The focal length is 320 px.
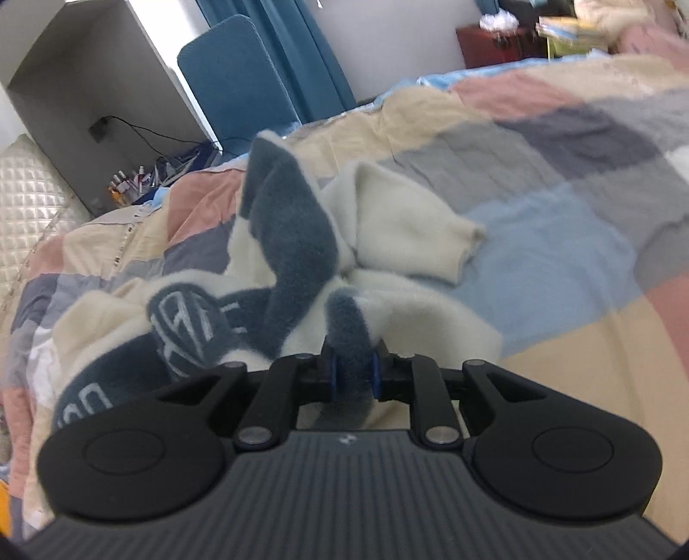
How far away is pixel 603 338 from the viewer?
0.563ft

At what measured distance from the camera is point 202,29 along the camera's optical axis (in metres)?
1.240

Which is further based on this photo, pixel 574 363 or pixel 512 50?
pixel 512 50

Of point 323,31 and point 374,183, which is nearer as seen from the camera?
point 374,183

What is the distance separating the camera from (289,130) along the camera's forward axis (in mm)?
1100

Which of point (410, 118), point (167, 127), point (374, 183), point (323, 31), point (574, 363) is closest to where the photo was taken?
point (574, 363)

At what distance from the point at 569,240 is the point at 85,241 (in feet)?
2.958

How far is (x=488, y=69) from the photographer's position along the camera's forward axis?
522mm

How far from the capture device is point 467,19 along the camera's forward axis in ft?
5.011

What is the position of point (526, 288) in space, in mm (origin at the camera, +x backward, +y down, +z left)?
(-225, 16, -139)

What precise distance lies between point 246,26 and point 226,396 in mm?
1274

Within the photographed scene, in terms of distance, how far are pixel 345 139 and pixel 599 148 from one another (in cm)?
38.1

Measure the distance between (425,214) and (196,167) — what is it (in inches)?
39.68

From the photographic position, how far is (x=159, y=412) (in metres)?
0.057

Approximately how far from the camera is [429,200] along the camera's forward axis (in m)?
0.311

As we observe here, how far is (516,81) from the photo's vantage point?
1.418 feet

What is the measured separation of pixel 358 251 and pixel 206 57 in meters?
1.162

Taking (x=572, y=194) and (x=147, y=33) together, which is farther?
(x=147, y=33)

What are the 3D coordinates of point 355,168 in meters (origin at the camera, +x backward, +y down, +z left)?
(-0.363, -0.117, -0.007)

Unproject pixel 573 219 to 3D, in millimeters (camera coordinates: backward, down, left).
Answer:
(-244, -45, -208)

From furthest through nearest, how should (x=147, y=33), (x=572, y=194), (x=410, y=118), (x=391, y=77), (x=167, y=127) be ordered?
(x=391, y=77)
(x=167, y=127)
(x=147, y=33)
(x=410, y=118)
(x=572, y=194)

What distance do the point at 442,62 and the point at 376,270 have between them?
6.913ft

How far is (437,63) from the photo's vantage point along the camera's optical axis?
69.84 inches
